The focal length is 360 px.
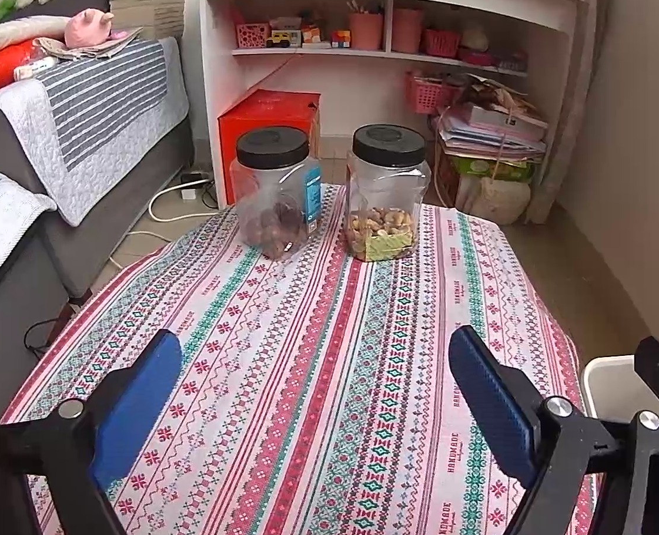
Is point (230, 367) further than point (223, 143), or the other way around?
point (223, 143)

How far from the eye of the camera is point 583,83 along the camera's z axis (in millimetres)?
703

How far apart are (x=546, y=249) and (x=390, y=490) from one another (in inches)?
36.97

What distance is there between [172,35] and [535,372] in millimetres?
1269

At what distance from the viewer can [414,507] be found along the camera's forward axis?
25.5 centimetres

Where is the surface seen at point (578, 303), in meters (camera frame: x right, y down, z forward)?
(0.658, 0.109, 0.788)

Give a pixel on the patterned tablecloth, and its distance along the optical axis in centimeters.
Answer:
[323,347], 39.1 centimeters

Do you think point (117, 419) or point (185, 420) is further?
point (185, 420)

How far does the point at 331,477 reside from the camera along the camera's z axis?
11.01 inches

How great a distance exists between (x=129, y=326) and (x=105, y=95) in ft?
2.01

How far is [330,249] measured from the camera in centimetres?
51.6

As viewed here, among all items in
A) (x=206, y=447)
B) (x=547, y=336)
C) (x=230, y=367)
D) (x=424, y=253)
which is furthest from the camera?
(x=424, y=253)

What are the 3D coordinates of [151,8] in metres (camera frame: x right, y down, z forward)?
(-0.520, -0.749, 0.758)

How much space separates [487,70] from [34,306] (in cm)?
140.3

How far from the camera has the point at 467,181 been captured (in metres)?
0.99

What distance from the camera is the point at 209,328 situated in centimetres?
40.0

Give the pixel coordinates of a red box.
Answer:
(270, 118)

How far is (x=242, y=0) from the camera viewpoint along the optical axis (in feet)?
3.00

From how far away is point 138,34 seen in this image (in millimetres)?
798
